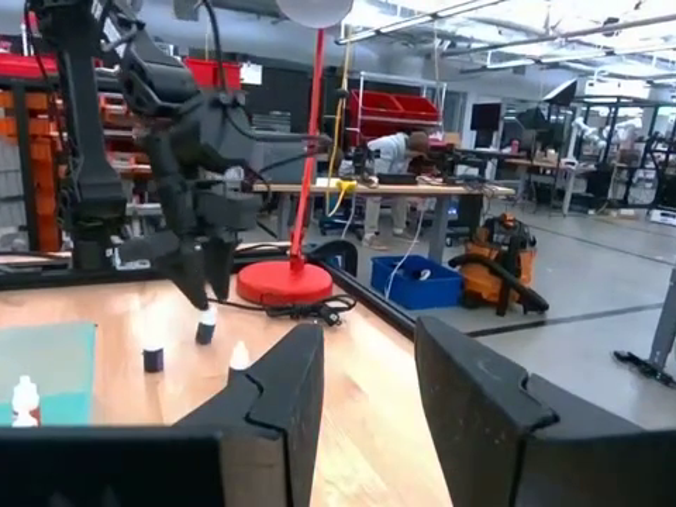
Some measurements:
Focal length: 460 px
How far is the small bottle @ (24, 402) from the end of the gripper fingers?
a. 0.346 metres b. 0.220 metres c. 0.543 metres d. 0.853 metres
a. 0.346 metres
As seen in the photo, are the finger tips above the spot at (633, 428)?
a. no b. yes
b. yes
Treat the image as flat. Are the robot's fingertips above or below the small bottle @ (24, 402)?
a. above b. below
a. above
